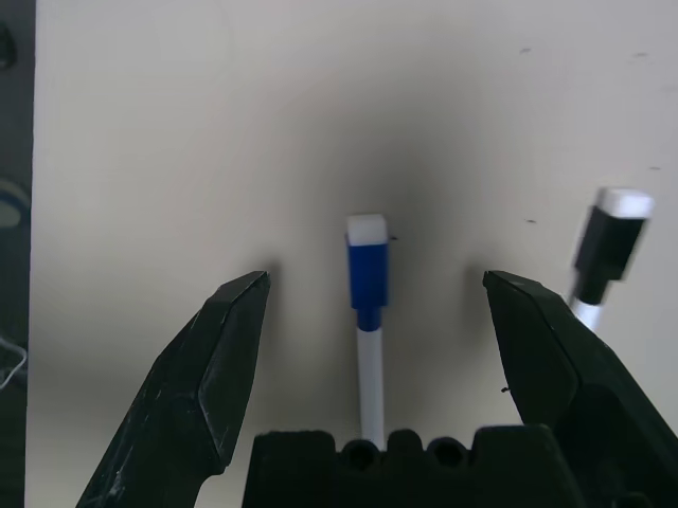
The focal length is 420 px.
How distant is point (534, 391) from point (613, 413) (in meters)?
0.022

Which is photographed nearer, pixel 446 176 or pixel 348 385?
pixel 446 176

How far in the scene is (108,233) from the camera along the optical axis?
0.432ft

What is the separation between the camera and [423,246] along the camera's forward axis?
0.461 feet

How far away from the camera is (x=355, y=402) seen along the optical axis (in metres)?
0.173

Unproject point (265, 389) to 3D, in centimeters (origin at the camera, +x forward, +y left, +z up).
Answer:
(16.7, 2.8, -5.5)

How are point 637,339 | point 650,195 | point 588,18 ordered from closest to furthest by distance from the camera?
point 588,18 < point 650,195 < point 637,339

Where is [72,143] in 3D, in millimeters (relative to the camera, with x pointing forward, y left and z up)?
(119, 76, 31)

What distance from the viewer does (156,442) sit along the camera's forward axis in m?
0.067

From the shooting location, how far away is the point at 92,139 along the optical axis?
118 millimetres

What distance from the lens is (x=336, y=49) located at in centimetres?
11.1

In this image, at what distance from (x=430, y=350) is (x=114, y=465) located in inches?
4.80

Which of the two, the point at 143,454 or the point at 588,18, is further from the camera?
the point at 588,18

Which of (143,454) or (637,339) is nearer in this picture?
(143,454)

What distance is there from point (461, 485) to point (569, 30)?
0.118 meters

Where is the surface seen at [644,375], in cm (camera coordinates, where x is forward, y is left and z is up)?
(17.5, -13.1, -5.2)

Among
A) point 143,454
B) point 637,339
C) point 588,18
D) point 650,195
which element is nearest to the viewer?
point 143,454

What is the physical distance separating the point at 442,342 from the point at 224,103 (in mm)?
114

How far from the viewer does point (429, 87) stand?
117mm

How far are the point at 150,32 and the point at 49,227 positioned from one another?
0.228 ft

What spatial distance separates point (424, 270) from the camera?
0.145m

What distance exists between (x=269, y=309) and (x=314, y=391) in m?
0.043

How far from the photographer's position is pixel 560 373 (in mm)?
82
